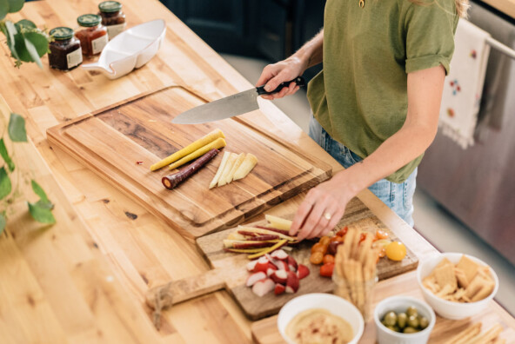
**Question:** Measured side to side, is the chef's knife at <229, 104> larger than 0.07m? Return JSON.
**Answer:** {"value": false}

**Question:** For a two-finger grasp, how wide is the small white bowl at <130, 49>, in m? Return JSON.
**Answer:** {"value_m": 0.10}

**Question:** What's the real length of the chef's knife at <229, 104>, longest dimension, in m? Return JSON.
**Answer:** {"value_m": 0.31}

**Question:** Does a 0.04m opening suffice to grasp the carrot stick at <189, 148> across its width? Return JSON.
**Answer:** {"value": true}

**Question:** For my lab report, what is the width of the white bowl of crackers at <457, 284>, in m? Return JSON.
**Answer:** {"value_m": 0.14}

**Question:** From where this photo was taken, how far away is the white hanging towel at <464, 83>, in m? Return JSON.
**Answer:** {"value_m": 2.84}

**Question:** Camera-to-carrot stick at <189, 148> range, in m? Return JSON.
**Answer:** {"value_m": 2.07}

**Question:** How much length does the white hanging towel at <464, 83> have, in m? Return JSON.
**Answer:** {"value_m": 0.35}

